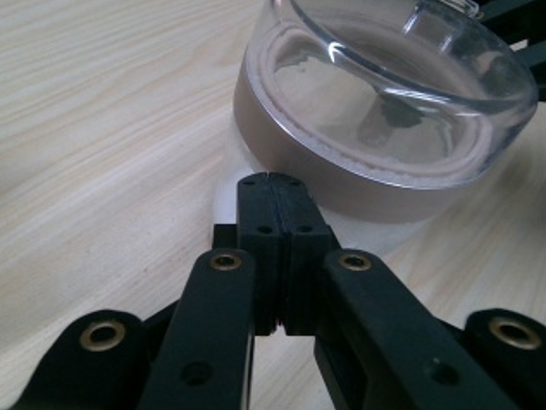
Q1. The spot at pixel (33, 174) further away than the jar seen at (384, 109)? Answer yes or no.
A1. Yes

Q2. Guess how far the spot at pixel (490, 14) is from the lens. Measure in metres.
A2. Around 0.182 metres

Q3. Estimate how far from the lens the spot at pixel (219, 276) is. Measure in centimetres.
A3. Around 7.1 centimetres

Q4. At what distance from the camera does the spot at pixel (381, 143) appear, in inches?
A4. Around 4.0 inches

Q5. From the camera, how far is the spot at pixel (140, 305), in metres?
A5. Around 0.151 metres

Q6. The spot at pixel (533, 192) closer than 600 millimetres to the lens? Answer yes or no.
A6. Yes

